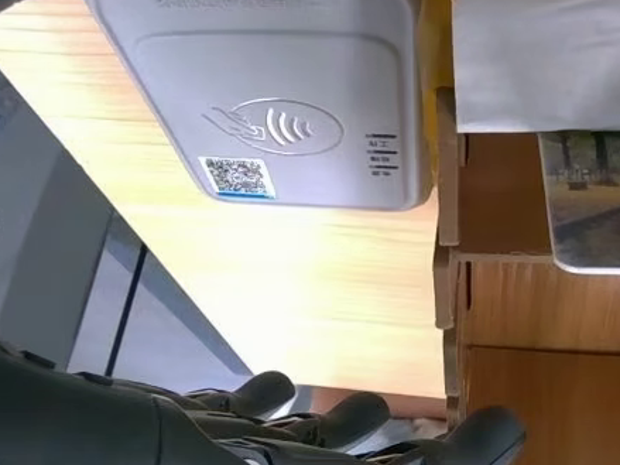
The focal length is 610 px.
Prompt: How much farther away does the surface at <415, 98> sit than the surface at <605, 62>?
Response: 6.8 centimeters

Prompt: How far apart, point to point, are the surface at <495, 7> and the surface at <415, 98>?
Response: 6.7 centimeters

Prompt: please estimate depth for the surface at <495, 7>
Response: 9.2 centimeters

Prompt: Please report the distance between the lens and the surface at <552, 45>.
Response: 9.1 centimeters

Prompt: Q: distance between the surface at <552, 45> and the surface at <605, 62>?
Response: 0.8 centimeters

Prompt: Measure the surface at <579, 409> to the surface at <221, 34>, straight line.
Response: 16.1 centimeters

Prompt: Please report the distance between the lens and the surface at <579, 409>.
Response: 19.6 centimeters

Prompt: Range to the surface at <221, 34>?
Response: 14.9 centimeters

